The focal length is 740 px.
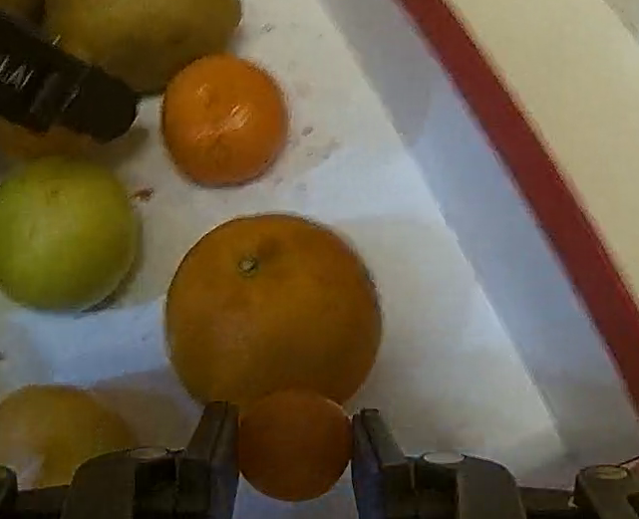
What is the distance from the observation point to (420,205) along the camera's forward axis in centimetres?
25.3

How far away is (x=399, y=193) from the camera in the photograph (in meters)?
0.254

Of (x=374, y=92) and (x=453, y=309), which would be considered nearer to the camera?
(x=453, y=309)

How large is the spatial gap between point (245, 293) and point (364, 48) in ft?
0.416

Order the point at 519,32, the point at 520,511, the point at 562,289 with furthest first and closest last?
the point at 519,32 → the point at 562,289 → the point at 520,511

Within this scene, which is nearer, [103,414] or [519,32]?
[103,414]

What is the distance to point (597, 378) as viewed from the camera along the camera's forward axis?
19.5 centimetres

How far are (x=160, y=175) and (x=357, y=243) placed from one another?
0.227 feet

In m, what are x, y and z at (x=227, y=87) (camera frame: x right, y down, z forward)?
(-0.028, -0.053, 0.226)

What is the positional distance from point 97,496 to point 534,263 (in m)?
0.158

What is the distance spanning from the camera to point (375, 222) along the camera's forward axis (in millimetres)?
248

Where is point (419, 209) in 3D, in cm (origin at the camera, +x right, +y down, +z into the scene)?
(3.4, -1.7, 25.2)

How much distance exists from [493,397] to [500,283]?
0.036m

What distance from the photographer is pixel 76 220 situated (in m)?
0.194

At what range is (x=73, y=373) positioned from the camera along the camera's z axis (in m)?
0.213

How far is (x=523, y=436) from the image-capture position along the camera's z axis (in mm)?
222

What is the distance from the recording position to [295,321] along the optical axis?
0.579 ft

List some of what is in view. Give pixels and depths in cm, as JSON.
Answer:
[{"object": "large orange", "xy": [272, 307], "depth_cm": 17.7}, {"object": "box", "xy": [492, 157], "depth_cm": 21.3}, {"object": "small mandarin", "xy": [293, 441], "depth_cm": 12.6}]
